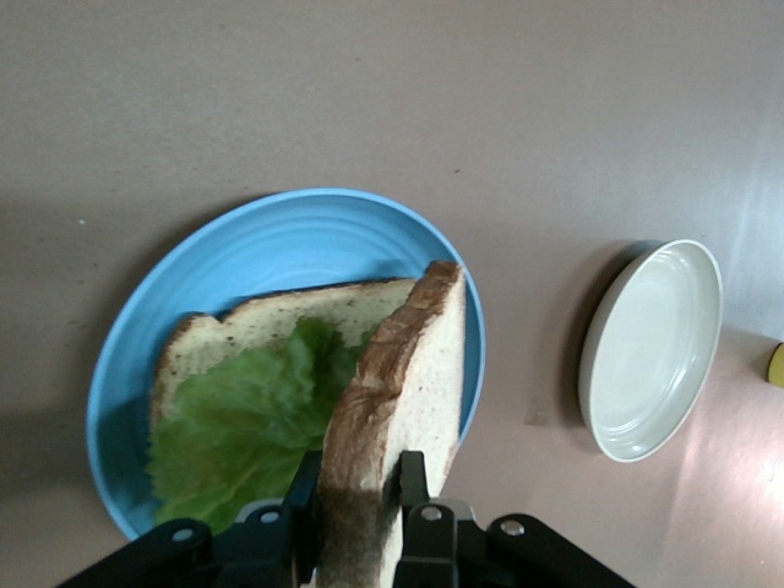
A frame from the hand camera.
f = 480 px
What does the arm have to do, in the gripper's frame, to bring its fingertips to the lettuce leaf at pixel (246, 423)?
52 mm to the left / 8 mm up / 34 mm forward

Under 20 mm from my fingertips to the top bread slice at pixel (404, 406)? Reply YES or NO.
NO

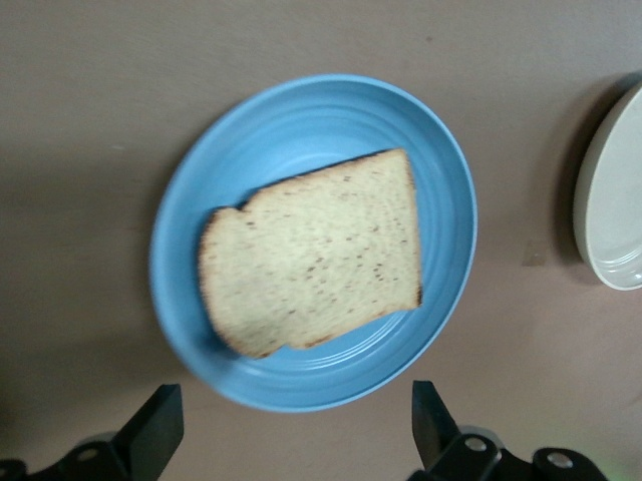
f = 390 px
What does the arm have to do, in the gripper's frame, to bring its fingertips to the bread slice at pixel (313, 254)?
4 mm to the right / 51 mm up / 66 mm forward

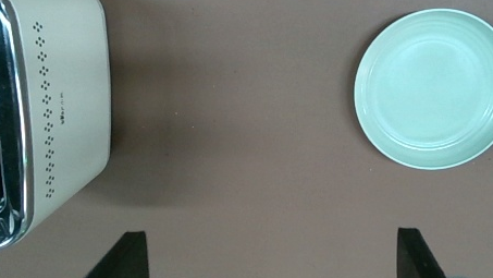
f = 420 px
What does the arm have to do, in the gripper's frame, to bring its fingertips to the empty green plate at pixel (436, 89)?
178 mm to the right / 18 mm up / 363 mm forward

